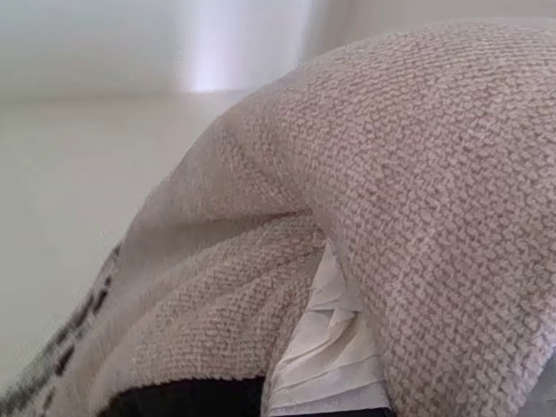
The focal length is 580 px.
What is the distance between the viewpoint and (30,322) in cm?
52.8

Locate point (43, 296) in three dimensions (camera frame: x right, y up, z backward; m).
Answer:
(-0.212, -0.082, -0.554)

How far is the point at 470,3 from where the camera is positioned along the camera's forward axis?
0.756 metres

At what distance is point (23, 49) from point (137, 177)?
0.184 meters

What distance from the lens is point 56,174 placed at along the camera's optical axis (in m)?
0.684

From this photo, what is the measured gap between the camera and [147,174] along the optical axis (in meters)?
0.719

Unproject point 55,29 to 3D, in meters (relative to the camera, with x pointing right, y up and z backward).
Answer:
(-0.247, 0.200, -0.699)

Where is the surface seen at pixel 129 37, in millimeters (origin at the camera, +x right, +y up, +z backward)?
(-179, 209, -752)

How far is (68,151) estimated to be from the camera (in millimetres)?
713

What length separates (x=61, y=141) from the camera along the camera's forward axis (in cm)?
72.2

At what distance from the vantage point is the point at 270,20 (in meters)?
0.843

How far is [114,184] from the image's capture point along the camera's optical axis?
0.692 metres

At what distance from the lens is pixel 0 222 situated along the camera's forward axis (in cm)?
62.4
